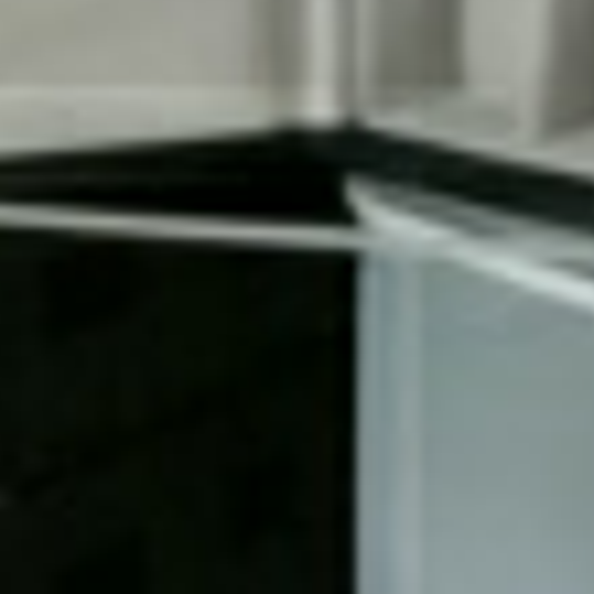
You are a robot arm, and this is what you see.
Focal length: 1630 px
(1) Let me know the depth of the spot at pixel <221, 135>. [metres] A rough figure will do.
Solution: Approximately 0.27 meters.
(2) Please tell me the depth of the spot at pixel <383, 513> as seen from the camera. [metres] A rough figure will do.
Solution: Roughly 0.44 meters.
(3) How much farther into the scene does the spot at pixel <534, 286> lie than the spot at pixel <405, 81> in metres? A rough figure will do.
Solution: Roughly 0.11 meters farther from the camera.
